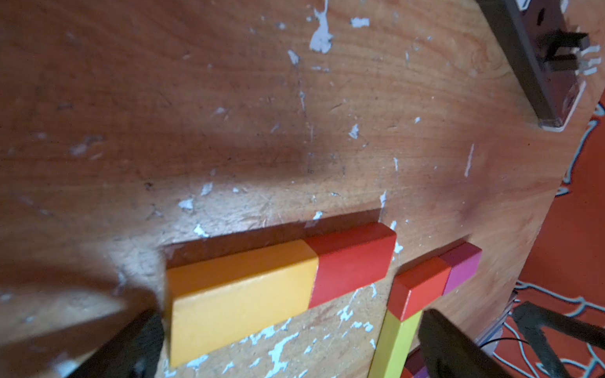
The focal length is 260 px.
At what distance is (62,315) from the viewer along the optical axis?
0.257ft

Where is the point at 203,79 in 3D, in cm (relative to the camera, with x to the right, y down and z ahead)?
(-3.0, -3.2, 7.7)

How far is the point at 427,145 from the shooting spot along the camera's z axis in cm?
16.8

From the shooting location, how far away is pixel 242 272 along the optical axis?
100 millimetres

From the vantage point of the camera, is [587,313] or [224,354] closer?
[224,354]

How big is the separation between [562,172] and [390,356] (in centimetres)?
42.1

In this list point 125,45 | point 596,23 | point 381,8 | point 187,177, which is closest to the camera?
point 125,45

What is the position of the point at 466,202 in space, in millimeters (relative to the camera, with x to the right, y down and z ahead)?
(142, 10, 239)

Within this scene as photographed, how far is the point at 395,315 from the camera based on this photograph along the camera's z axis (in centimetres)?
21.0

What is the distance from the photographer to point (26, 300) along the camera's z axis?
0.07 m

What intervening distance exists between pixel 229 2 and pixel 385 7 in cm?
7.0

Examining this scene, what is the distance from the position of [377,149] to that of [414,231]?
87mm

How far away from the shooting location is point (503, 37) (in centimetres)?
16.8

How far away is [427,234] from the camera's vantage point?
0.21m

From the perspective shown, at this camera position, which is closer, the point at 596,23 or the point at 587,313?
the point at 596,23

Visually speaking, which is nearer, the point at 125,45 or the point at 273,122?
the point at 125,45

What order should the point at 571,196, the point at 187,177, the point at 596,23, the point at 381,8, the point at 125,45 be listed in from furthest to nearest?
the point at 571,196
the point at 596,23
the point at 381,8
the point at 187,177
the point at 125,45

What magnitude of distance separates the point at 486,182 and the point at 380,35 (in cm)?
20.0

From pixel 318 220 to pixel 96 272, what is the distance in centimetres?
9.0

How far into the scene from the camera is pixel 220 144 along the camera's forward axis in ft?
0.29

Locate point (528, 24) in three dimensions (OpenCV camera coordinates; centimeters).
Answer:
(13.5, -9.3, 15.9)

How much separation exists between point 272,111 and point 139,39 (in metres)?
0.04

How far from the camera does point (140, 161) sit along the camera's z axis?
7.5 cm
